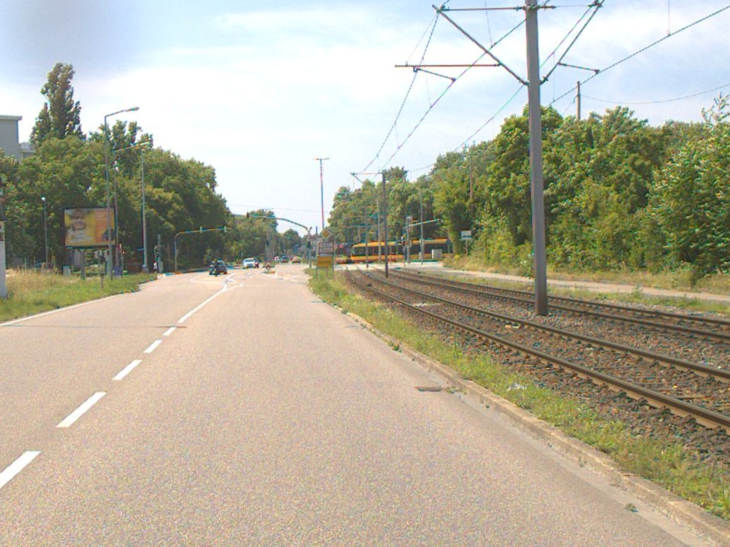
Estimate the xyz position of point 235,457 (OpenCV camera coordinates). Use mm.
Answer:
(-1022, 1393, 9493)

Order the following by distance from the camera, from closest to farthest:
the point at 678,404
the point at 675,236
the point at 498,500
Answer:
the point at 498,500 → the point at 678,404 → the point at 675,236

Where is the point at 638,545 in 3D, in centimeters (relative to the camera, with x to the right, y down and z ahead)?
(149, 142, 674)

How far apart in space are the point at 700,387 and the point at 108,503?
870 cm

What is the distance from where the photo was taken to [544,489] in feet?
27.5

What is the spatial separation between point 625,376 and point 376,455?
22.0 feet

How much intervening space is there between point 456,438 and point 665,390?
13.3 feet

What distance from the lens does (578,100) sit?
7600 centimetres

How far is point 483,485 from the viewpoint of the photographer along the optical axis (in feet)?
27.7

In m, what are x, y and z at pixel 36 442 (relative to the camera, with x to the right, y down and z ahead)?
(-2.74, 1.35, 9.93)

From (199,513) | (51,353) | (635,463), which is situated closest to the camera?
(199,513)

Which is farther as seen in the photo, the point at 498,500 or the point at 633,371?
the point at 633,371

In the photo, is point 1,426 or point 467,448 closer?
point 467,448

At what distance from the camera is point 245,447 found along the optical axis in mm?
9855

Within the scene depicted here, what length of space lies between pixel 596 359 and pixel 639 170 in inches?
1759

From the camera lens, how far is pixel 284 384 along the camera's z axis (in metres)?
14.9

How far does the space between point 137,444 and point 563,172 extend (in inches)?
2452

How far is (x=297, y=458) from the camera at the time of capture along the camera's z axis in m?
9.53

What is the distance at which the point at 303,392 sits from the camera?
14048mm

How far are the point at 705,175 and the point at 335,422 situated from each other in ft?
121

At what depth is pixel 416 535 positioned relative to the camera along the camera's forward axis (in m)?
6.80

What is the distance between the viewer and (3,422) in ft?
36.8

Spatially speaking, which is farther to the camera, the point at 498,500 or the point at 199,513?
the point at 498,500
